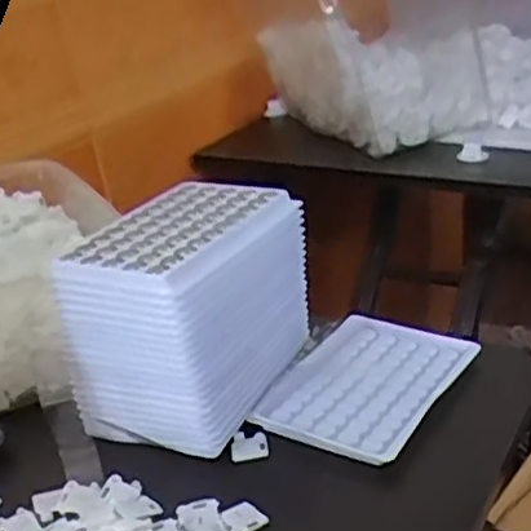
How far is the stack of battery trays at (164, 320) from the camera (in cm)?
47.1
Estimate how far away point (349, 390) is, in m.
0.481
